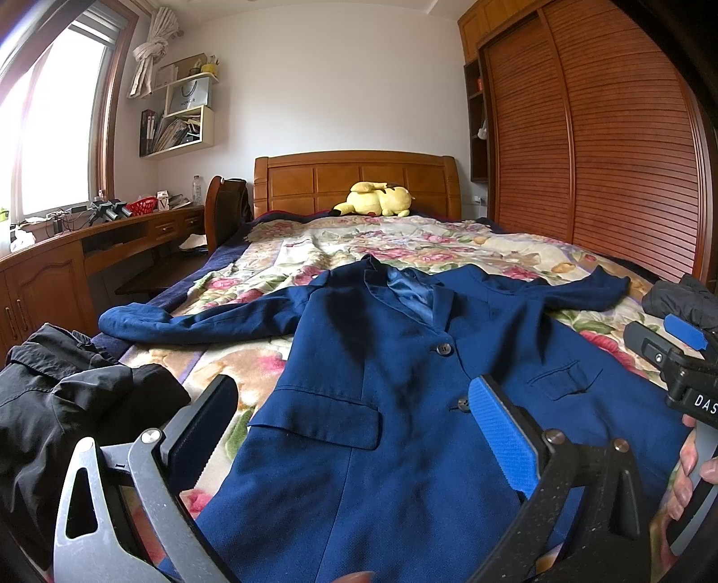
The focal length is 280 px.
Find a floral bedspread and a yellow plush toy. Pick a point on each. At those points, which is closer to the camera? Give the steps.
Floral bedspread: at (285, 254), depth ≈ 100.4 cm
Yellow plush toy: at (375, 199), depth ≈ 153.6 cm
Compare the depths: 100.4 < 153.6
Closer to the camera: floral bedspread
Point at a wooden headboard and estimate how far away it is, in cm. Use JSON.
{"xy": [310, 183], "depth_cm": 169.4}
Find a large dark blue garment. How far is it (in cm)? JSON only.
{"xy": [360, 466], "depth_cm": 18.9}
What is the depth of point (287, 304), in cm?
42.7
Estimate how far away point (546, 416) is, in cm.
20.6
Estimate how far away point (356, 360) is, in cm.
29.5
